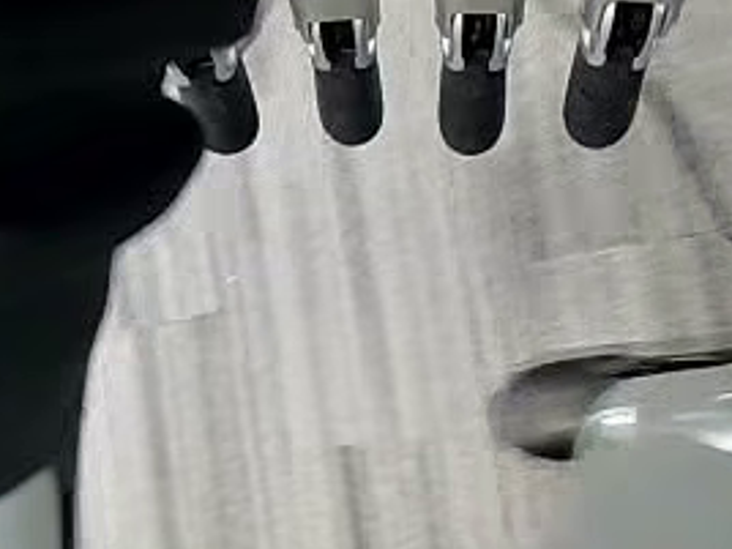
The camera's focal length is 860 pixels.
For the spot at pixel 462,304 and the spot at pixel 140,394, which is farther from the camera?

In terms of distance to the camera, between the spot at pixel 462,304 and the spot at pixel 140,394 the larger belongs to the spot at pixel 140,394.

Identify the one closer to the camera: the spot at pixel 282,334 or the spot at pixel 72,370.

Depth-wise, of the spot at pixel 282,334 and the spot at pixel 72,370, the nearer is the spot at pixel 72,370.

Determine the distance from the spot at pixel 689,47 to the spot at pixel 539,375.

The spot at pixel 689,47 and the spot at pixel 539,375 are 25.8 centimetres apart.

